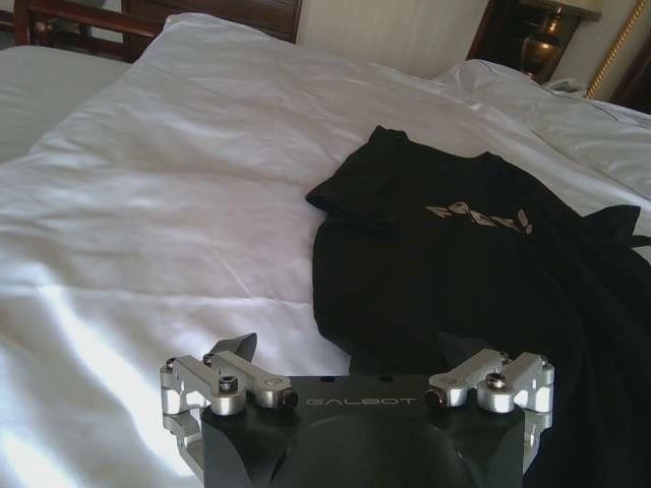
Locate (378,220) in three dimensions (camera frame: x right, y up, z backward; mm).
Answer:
(58, 35, -451)

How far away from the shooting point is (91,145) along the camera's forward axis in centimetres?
46.0

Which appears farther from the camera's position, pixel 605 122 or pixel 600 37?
pixel 600 37

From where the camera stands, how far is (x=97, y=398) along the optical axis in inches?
9.36

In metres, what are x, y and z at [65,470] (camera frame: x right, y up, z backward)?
(-0.134, -0.113, -0.204)

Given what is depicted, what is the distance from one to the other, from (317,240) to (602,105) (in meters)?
1.250

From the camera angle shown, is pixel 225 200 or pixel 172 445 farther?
pixel 225 200

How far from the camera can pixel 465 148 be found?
0.830 m

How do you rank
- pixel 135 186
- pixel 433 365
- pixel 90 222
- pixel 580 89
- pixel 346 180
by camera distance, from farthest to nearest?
1. pixel 580 89
2. pixel 346 180
3. pixel 135 186
4. pixel 90 222
5. pixel 433 365

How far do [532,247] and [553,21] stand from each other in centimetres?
234.3

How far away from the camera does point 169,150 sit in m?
0.503

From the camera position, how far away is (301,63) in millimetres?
1146

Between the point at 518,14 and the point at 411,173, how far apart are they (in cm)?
337.5

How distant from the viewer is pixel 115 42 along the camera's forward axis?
9.435 ft

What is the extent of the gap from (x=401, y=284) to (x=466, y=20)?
3676mm

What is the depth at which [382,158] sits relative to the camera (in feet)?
1.913

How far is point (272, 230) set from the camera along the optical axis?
1.309 ft

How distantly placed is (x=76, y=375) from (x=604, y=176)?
1.070m

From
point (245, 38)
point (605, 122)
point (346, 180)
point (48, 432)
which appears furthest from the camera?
point (245, 38)

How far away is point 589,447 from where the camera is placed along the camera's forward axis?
0.267m

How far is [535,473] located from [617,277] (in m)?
0.301

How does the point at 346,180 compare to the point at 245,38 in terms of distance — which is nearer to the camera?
the point at 346,180

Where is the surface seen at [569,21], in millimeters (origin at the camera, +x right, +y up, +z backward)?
(1439, 1366, -2364)
